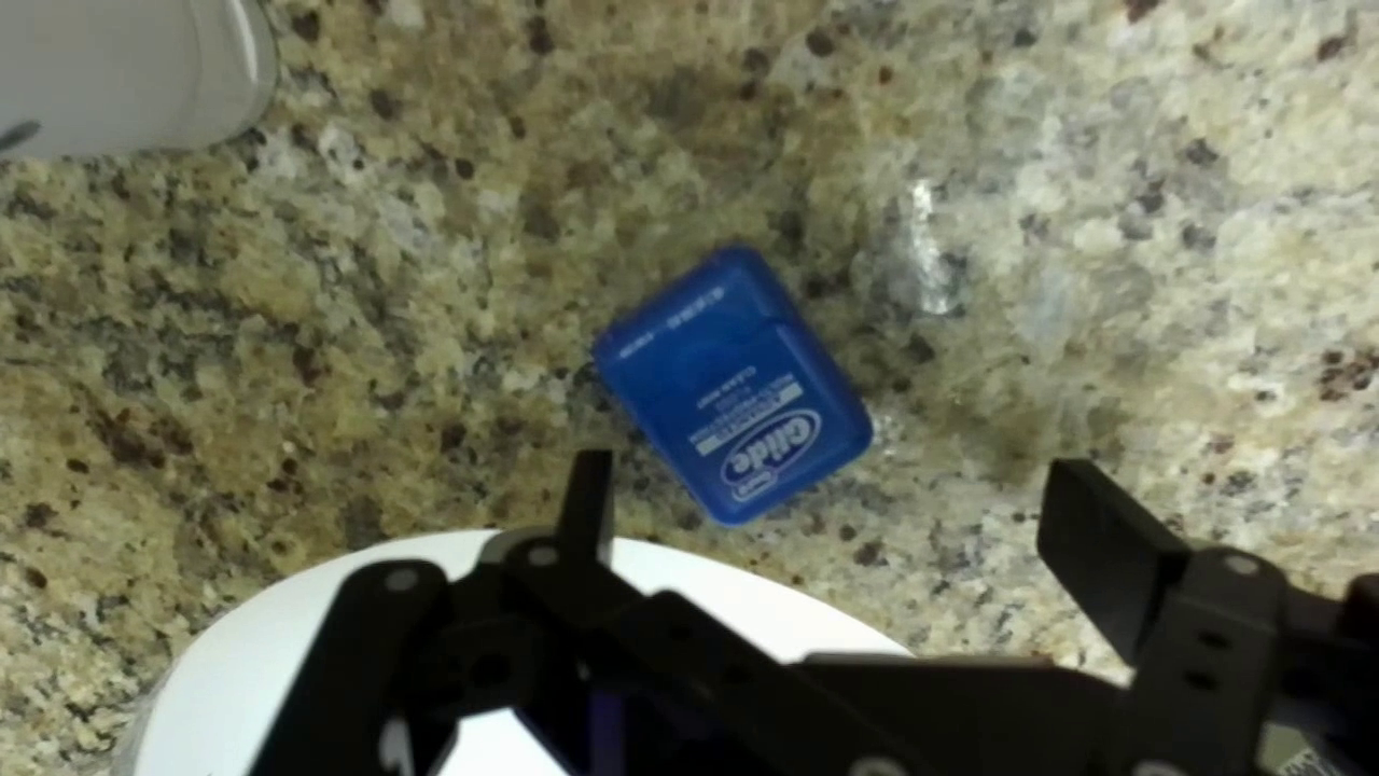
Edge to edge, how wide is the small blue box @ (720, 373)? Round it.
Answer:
approx. 4cm
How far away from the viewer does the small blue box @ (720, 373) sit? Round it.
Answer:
approx. 15cm
